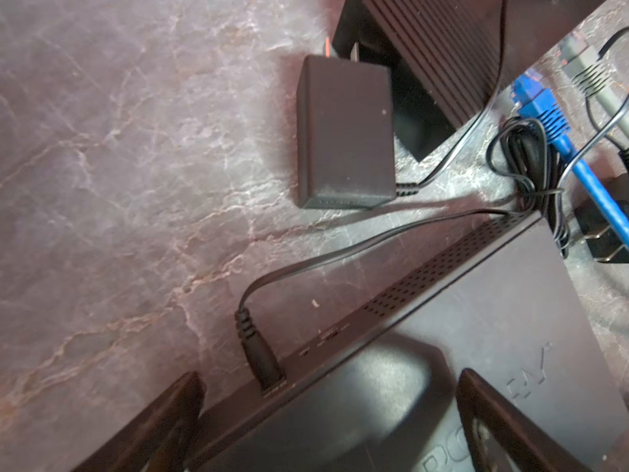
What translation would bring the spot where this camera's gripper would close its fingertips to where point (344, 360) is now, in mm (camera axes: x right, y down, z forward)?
(6, -12, -6)

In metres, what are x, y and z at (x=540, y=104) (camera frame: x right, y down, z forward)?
(0.108, -0.059, 0.120)

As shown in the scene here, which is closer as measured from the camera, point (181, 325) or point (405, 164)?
point (181, 325)

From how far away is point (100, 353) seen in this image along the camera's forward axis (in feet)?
0.318

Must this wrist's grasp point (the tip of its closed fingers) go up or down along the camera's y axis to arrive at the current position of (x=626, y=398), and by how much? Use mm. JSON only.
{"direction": "down", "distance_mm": 40}

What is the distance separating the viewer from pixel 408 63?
98 millimetres

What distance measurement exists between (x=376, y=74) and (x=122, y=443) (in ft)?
0.428

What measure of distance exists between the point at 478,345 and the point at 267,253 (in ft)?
0.289

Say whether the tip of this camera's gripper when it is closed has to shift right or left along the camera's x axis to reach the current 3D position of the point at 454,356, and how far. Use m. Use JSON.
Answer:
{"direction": "right", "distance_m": 0.047}

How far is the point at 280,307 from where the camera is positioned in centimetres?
11.1

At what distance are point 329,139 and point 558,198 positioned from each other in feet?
0.397

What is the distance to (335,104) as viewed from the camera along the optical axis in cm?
9.6

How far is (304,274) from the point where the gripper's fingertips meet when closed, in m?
0.041

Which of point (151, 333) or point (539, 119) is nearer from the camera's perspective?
point (151, 333)

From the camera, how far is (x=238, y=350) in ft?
0.348

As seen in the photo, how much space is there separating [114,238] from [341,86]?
0.320 feet

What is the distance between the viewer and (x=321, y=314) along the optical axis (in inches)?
4.48

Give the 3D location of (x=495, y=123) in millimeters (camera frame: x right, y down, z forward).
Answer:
(101, -59, 142)

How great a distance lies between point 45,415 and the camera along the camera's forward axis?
0.093 metres

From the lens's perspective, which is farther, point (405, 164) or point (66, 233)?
point (405, 164)

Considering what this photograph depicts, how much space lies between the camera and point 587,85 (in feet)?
0.434

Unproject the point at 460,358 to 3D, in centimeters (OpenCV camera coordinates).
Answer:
(5.4, 4.2, 9.5)

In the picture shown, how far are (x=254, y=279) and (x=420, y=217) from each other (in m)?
0.082

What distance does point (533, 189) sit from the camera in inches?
5.05
